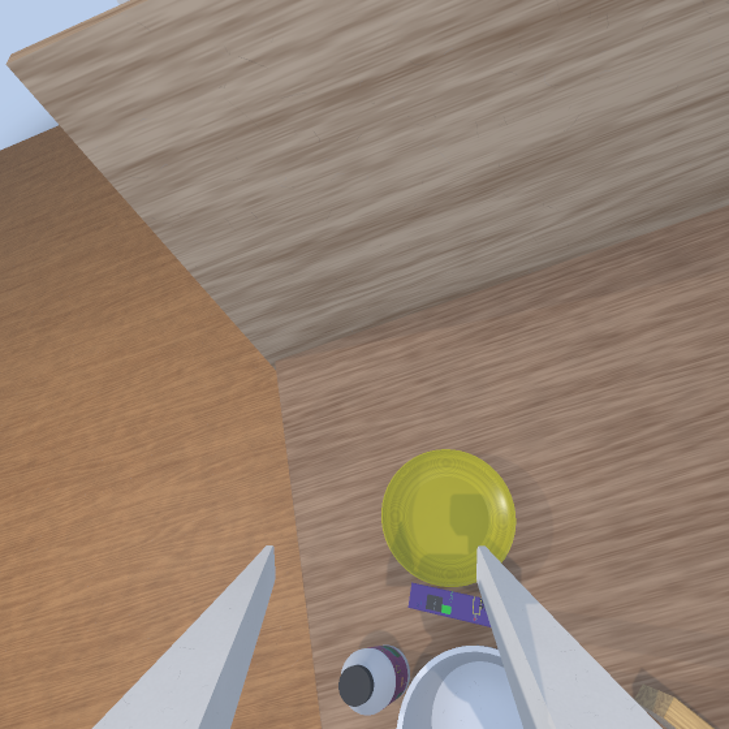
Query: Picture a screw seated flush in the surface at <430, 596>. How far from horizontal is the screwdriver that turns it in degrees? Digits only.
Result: 90
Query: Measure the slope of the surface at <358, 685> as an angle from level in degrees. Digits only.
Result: 0
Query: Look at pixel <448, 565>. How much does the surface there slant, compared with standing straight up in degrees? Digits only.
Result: 66
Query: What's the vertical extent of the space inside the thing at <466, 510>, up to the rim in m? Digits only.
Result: 0.020
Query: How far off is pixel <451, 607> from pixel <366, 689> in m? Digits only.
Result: 0.104
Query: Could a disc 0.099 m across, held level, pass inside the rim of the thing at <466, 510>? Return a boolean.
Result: true
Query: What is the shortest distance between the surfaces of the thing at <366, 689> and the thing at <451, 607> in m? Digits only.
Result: 0.055
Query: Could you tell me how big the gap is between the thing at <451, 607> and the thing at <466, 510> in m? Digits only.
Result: 0.007
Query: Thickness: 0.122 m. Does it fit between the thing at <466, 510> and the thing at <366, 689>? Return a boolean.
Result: false
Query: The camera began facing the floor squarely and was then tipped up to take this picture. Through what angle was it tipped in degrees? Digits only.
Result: 34
